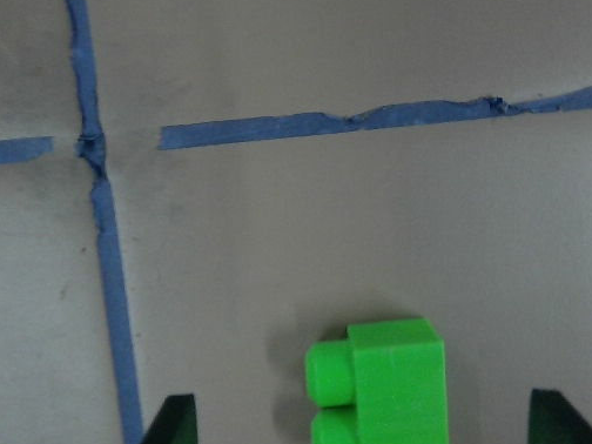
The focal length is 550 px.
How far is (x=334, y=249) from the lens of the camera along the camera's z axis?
24.9 centimetres

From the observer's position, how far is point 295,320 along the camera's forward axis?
0.254m

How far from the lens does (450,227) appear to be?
0.814ft

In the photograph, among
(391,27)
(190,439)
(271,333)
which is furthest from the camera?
(271,333)

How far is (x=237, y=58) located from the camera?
235 mm

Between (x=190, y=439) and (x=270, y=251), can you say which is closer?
(x=190, y=439)

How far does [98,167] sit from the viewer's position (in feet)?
0.793

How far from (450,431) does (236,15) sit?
0.712 feet

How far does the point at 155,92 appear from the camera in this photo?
238 mm

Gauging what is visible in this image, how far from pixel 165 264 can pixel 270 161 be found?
0.067 meters

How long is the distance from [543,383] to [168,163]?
0.205 metres

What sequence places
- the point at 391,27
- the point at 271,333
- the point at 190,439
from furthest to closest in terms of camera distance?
the point at 271,333
the point at 391,27
the point at 190,439

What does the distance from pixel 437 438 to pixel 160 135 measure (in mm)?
174

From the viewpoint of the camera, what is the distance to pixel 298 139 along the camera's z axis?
0.790 feet

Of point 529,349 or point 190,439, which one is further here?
point 529,349

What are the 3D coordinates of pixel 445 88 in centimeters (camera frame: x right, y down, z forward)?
(6.6, -5.9, 23.8)

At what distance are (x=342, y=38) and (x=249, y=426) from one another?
0.184 metres

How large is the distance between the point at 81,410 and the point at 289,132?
161 millimetres

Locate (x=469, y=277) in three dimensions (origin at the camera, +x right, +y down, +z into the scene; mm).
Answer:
(81, 26, 252)

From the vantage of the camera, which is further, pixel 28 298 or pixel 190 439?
pixel 28 298

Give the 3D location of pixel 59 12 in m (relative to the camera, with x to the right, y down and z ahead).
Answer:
(-0.100, -0.088, 0.232)

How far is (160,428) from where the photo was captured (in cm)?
12.9

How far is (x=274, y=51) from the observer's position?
0.772 feet
